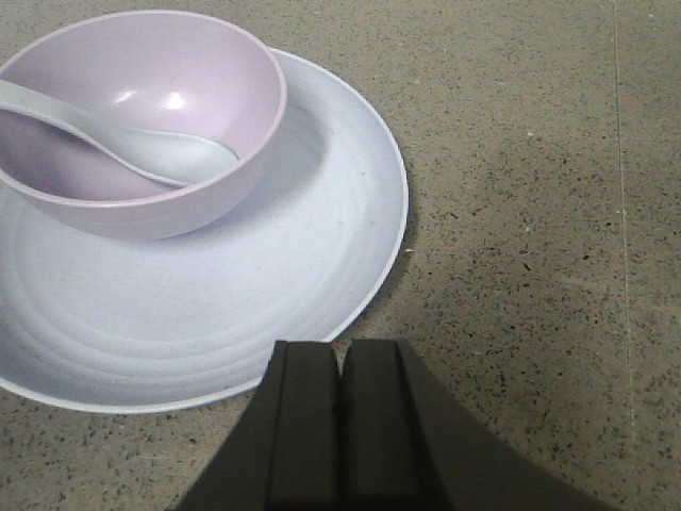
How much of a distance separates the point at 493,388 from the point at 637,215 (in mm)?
140

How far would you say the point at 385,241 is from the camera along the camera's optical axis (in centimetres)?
24.1

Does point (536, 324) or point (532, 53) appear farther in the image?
point (532, 53)

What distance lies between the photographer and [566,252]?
27.4cm

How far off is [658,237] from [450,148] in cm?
12.1

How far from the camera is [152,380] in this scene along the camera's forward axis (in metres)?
0.21

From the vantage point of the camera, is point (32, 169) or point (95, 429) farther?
point (32, 169)

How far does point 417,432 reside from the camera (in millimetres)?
81

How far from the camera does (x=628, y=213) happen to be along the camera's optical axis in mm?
292

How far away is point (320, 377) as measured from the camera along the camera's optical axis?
3.79 inches

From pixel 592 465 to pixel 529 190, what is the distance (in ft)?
0.48

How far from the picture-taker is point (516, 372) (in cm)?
23.3

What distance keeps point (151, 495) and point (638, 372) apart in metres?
0.21

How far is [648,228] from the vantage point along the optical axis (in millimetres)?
287

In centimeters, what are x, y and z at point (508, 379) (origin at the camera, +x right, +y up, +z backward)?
(7.3, -6.1, -23.1)

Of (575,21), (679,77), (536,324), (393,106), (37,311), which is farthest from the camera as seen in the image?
(575,21)

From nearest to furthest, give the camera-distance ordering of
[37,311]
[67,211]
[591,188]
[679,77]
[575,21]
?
[67,211]
[37,311]
[591,188]
[679,77]
[575,21]

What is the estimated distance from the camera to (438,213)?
28.3 centimetres

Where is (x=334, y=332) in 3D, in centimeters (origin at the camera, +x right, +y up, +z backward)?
(-0.2, -3.6, -20.5)

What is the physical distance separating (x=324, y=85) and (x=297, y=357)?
22.5 centimetres

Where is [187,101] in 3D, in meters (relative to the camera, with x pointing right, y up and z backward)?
(-0.084, 0.076, -0.291)

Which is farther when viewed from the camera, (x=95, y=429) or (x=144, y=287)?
(x=144, y=287)

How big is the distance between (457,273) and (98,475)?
17.6 centimetres
